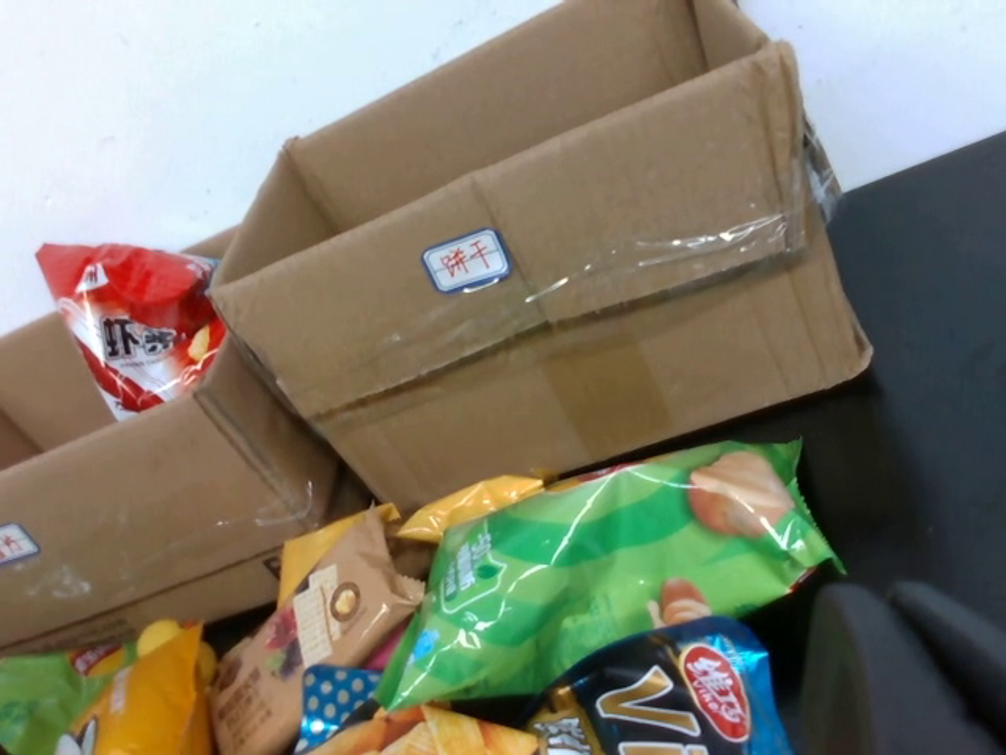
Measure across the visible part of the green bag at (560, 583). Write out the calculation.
True size ≈ 17.2 cm
Opposite edges: (401, 645), (799, 491)
Size in the image = √((799 − 401)² + (645 − 491)²) = 427 px
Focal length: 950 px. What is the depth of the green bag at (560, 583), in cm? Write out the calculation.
Distance = focal length × true size / size in the image = 950 × 17.2 / 427 = 38.3 cm
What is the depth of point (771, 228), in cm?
41.3
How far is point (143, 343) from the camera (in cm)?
58.7
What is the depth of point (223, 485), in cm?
51.3
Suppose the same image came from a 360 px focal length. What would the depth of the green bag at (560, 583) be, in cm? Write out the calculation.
Distance = focal length × true size / size in the image = 360 × 17.2 / 427 = 14.5 cm
